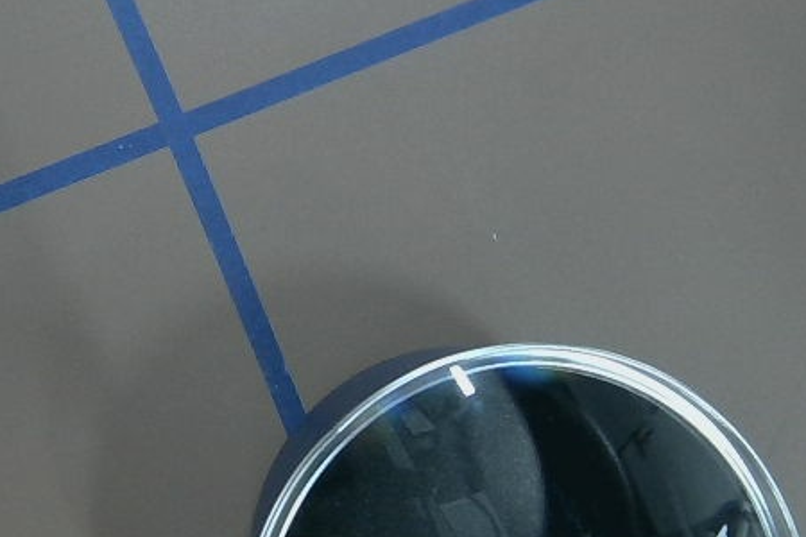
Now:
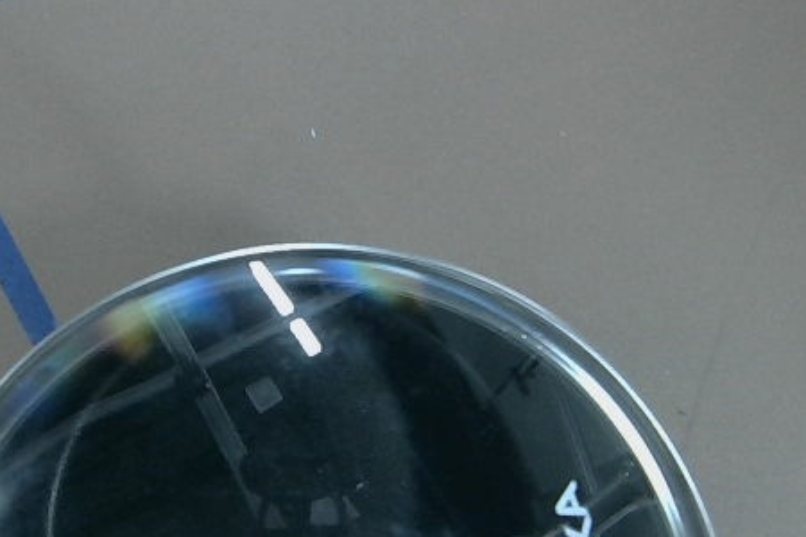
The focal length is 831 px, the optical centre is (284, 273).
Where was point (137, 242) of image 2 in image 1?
[353, 307]
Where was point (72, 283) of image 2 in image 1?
[300, 334]
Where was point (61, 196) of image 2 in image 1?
[299, 265]
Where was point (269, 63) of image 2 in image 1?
[466, 178]
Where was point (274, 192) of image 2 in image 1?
[461, 278]
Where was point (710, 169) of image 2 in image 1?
[788, 292]
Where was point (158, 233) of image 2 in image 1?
[370, 301]
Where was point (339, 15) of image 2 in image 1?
[522, 146]
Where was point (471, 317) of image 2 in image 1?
[621, 393]
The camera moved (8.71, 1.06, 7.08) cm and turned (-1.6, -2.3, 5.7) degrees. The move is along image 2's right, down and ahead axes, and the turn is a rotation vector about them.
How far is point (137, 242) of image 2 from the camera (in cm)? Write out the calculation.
Match in image 1: (353, 307)
Lens distortion: small
With the camera's turn undone = (353, 307) rotated by (1.6, 2.3, -5.7) degrees = (389, 275)
Parallax in x = 389 - 137 = 252 px
Pixels from centre = 389 - 284 = 105 px
Depth = (focal length × move right - pixels from centre × move ahead) / parallax = (831 × 8.71 - 105 × 7.08) / 252 = (7238.01 - 743.4) / 252 = 6494.61 / 252 = 25.8 cm
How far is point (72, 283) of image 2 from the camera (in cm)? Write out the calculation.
Match in image 1: (300, 334)
Lens distortion: small
With the camera's turn undone = (300, 334) rotated by (1.6, 2.3, -5.7) degrees = (338, 307)
Parallax in x = 338 - 72 = 266 px
Pixels from centre = 338 - 284 = 54 px
Depth = (focal length × move right - pixels from centre × move ahead) / parallax = (831 × 8.71 - 54 × 7.08) / 266 = (7238.01 - 382.32) / 266 = 6855.69 / 266 = 25.8 cm
